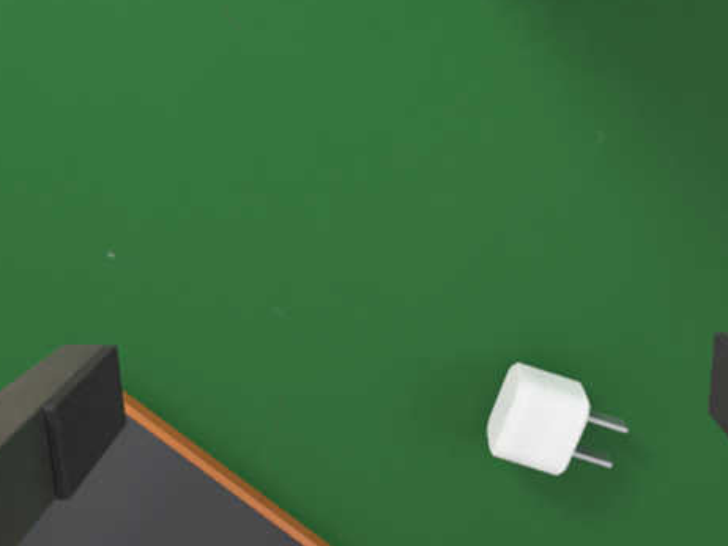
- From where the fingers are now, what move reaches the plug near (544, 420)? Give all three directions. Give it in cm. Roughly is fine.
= 4 to the right, 6 down, 11 forward
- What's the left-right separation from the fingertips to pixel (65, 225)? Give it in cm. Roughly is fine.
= 11 to the left
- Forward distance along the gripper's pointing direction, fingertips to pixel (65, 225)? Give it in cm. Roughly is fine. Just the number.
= 13
